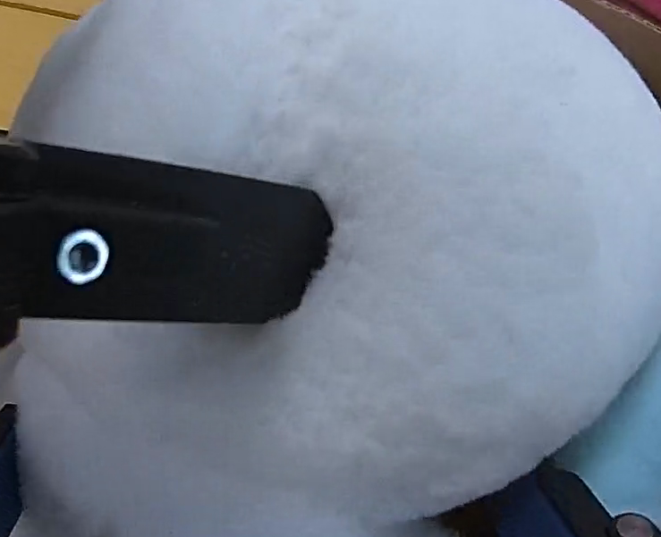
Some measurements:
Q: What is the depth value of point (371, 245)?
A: 0.078 m
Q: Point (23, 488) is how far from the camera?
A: 0.094 m
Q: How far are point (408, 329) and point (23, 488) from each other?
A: 0.083 m
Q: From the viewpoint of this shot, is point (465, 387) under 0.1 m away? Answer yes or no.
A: Yes
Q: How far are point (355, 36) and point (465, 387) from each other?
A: 0.053 m
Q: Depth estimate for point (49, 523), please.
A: 0.094 m
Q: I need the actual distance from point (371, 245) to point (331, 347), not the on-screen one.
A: 0.016 m
